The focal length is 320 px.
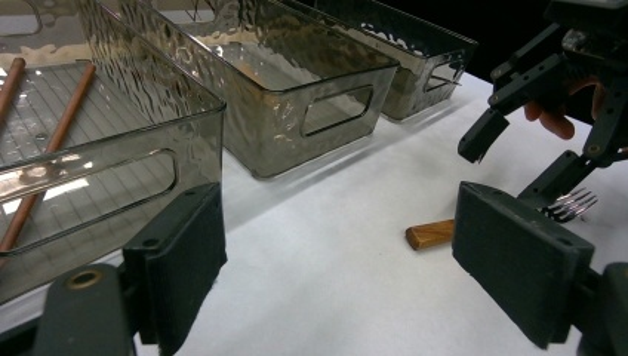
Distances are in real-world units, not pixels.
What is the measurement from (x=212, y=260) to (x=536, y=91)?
24.5 centimetres

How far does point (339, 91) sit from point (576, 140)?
14.54 inches

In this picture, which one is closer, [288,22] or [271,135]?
[271,135]

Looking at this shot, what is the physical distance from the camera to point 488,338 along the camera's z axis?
0.608 ft

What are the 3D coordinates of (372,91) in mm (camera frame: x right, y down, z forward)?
(53, -76, 283)

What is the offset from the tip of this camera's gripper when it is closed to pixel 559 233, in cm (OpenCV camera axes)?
(4.2, 0.5, -4.4)

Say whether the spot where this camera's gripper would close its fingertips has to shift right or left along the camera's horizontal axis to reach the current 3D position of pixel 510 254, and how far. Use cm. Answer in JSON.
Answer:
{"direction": "right", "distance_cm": 3.6}

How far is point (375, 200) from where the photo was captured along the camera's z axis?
0.26m

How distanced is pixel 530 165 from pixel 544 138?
0.294ft

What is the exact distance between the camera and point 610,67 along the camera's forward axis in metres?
0.19

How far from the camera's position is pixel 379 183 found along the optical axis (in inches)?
10.93

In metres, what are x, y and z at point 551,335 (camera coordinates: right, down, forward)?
(0.051, 0.033, 0.067)

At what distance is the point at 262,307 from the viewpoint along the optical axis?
175 millimetres

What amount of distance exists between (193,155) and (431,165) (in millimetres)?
227

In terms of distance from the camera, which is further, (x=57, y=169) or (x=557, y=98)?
(x=557, y=98)

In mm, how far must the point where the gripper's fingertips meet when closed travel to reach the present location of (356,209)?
137

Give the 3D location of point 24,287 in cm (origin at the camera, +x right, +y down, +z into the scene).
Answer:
(-13.7, 5.2, 15.2)

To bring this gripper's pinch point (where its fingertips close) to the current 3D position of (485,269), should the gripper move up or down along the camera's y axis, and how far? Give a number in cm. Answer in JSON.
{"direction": "down", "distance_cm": 1.7}

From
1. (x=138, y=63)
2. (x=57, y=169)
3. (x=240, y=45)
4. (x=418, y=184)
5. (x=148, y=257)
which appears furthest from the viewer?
(x=240, y=45)

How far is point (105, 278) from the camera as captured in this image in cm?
6.3

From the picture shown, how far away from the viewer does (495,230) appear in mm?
81

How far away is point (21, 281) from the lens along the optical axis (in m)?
0.15

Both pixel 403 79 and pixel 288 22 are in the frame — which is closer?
pixel 403 79

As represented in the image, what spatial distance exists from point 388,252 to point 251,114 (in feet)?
0.44

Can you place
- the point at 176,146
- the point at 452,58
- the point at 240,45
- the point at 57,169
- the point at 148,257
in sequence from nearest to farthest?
1. the point at 148,257
2. the point at 57,169
3. the point at 176,146
4. the point at 452,58
5. the point at 240,45

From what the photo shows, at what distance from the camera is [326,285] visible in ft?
0.63
